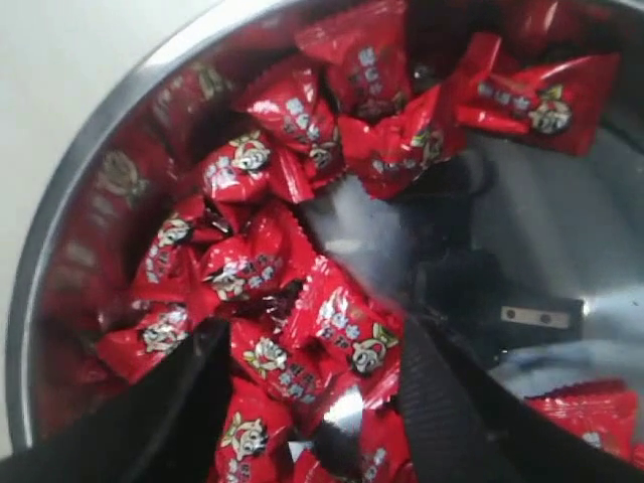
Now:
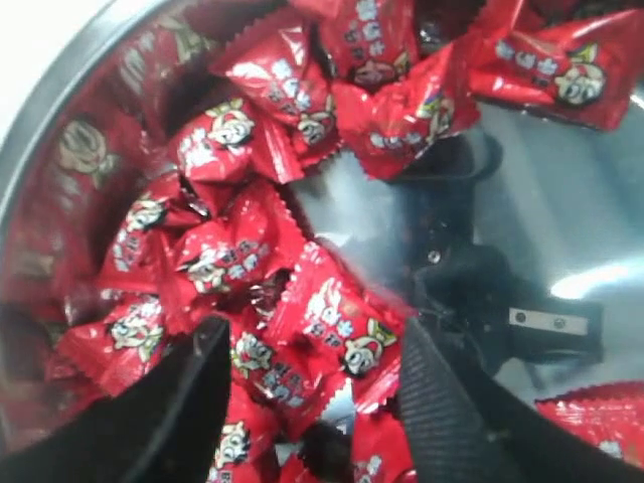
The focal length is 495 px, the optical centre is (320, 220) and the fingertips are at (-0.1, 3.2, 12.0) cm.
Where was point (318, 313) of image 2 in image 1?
[328, 318]
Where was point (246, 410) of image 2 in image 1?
[262, 407]
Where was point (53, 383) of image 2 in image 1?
[84, 387]
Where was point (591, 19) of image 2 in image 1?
[556, 64]
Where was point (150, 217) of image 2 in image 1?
[179, 234]
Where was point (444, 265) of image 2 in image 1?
[441, 270]
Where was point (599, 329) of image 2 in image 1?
[579, 323]
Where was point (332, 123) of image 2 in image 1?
[338, 151]
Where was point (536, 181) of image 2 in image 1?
[523, 198]
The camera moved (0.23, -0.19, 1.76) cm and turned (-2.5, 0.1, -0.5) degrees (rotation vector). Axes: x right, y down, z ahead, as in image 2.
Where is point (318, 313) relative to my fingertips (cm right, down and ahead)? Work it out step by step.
Match in image 1: (328, 318)
Lens distortion: small
Corrected for the turn = (328, 318) rotated by (2.5, -0.1, 0.5) degrees = (326, 296)
Shift in y = 296 − 313 = -17 px
Pixels from centre = 296 − 220 = 76 px
Depth = (focal length × move down − pixels from centre × move ahead) ÷ shift = (495 × (-0.19) − 76 × 1.76) ÷ (-17) = (-94.05 − 133.76) ÷ (-17) = -227.81 ÷ (-17) = 13.4 cm
Right of the camera = (x − centre x) × depth ÷ focal length = (318 − 320) × 13.4 ÷ 495 = -0.1 cm
Down from the camera = (y − centre y) × depth ÷ focal length = (313 − 220) × 13.4 ÷ 495 = 2.5 cm
From the fingertips = (right, down, depth) − fingertips = (-0.1, 2.5, 13.4) − (-0.1, 3.2, 12.0) = (0.0, -0.7, 1.4) cm
Between the fingers? no
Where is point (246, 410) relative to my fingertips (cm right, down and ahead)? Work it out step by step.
Match in image 1: (262, 407)
Lens distortion: small
Corrected for the turn = (262, 407) rotated by (2.5, -0.1, 0.5) degrees = (261, 382)
Shift in y = 382 − 410 = -28 px
Pixels from centre = 382 − 220 = 162 px
Depth = (focal length × move down − pixels from centre × move ahead) ÷ shift = (495 × (-0.19) − 162 × 1.76) ÷ (-28) = (-94.05 − 285.12) ÷ (-28) = -379.17 ÷ (-28) = 13.5 cm
Right of the camera = (x − centre x) × depth ÷ focal length = (246 − 320) × 13.5 ÷ 495 = -2.0 cm
Down from the camera = (y − centre y) × depth ÷ focal length = (410 − 220) × 13.5 ÷ 495 = 5.2 cm
From the fingertips = (right, down, depth) − fingertips = (-2.0, 5.2, 13.5) − (-0.1, 3.2, 12.0) = (-1.9, 2.0, 1.5) cm
Between the fingers? no
